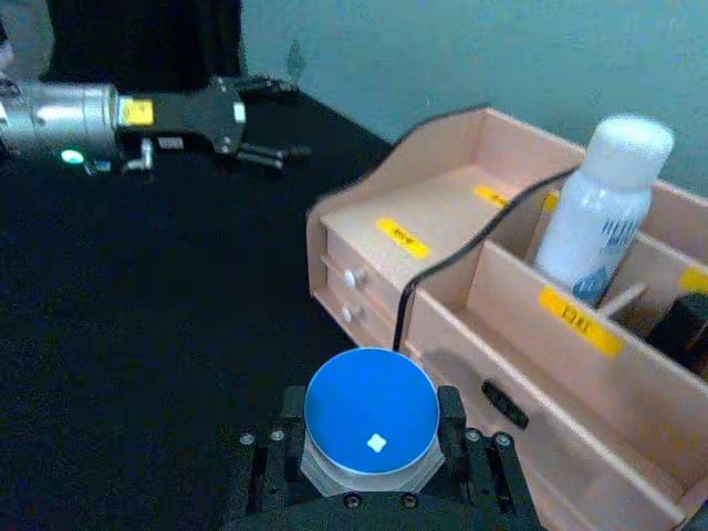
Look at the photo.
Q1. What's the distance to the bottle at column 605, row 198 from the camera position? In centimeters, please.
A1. 22.3 cm

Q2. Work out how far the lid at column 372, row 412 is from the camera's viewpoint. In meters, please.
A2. 0.153 m

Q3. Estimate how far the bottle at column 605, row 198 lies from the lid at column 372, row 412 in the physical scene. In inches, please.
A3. 6.5 in

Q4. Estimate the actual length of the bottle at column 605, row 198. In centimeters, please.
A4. 9.8 cm

